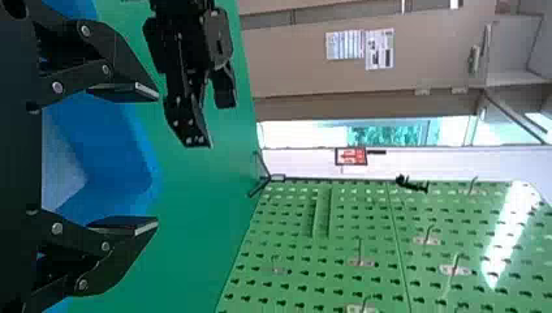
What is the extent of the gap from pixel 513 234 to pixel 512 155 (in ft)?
2.293

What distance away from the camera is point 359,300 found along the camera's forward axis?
2.373 feet

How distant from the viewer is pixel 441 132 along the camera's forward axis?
319.9 centimetres

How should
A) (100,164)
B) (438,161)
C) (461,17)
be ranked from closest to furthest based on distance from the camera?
1. (100,164)
2. (438,161)
3. (461,17)

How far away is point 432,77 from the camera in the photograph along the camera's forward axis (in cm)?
231.7

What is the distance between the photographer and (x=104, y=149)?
1.168 ft

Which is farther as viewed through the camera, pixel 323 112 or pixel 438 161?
pixel 323 112

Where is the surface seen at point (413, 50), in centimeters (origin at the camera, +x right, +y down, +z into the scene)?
(110.1, -88.2, 226.0)

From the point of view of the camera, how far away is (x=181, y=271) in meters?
0.608

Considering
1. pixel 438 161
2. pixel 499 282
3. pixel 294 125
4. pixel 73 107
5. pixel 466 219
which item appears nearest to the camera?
pixel 73 107

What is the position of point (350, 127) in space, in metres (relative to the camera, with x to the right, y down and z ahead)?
(0.887, -0.386, 3.399)

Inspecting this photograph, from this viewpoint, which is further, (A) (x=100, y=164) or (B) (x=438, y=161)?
(B) (x=438, y=161)

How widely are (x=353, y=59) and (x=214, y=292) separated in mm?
2184

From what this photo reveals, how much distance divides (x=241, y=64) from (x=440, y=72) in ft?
6.488

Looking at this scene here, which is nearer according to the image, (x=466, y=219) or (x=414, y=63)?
(x=466, y=219)

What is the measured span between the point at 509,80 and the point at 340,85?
1.343 meters

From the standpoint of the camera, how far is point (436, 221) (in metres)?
0.921

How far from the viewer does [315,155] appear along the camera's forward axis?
161.5 centimetres

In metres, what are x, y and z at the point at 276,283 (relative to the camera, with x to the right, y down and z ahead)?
(-0.002, 0.354, 0.799)

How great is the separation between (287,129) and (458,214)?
7.823ft

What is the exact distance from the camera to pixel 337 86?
8.220 feet

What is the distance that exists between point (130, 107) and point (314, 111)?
242.3cm

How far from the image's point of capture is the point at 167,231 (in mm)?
568
